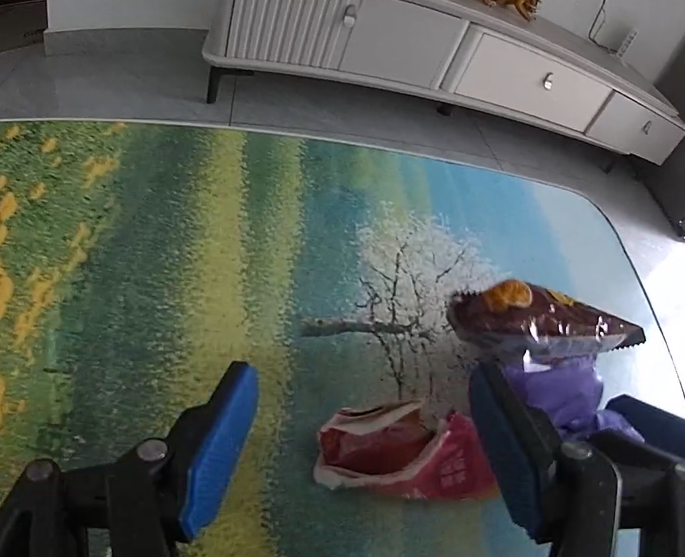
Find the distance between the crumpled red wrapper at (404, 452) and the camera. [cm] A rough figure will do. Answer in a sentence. It's roughly 12 cm from the lens.
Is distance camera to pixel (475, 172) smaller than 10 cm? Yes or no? No.
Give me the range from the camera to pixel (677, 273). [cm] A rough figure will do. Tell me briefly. Approximately 118 cm.
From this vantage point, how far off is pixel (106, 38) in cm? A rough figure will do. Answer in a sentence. It's about 98 cm away.
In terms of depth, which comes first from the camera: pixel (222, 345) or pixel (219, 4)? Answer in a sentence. Pixel (222, 345) is closer to the camera.
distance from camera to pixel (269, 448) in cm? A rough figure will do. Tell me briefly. Depth: 14 cm.
